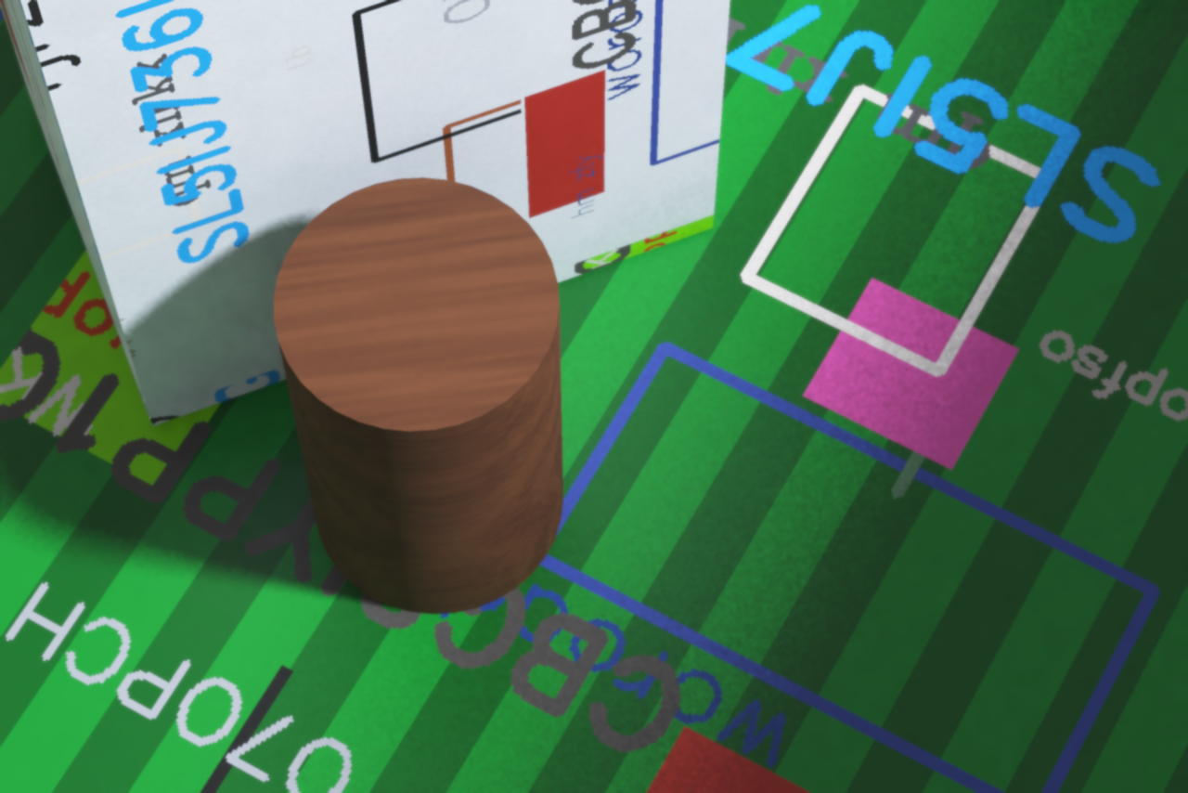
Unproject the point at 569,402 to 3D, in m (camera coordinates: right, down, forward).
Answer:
(-0.004, 0.001, 0.479)

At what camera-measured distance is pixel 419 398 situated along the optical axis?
406 mm

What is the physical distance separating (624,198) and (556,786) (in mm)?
92

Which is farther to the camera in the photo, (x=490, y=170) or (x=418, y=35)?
(x=490, y=170)

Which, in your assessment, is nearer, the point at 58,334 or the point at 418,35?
the point at 418,35

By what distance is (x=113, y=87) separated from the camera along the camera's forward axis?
390mm

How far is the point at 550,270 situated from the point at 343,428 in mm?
36

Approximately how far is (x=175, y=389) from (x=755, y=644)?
0.099m

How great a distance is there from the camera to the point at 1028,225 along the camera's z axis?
1.618 ft

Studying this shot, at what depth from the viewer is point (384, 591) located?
45.9 centimetres

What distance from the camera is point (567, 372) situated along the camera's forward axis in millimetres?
481

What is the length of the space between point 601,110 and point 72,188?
0.079m

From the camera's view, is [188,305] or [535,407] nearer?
[535,407]

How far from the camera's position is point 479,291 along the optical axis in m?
0.413

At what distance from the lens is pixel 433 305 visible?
1.351 feet

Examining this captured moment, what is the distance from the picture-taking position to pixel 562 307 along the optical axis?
1.596 feet

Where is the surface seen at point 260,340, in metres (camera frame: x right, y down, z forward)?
(-0.052, -0.009, 0.465)

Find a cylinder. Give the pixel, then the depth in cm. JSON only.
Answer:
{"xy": [426, 391], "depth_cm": 40.6}
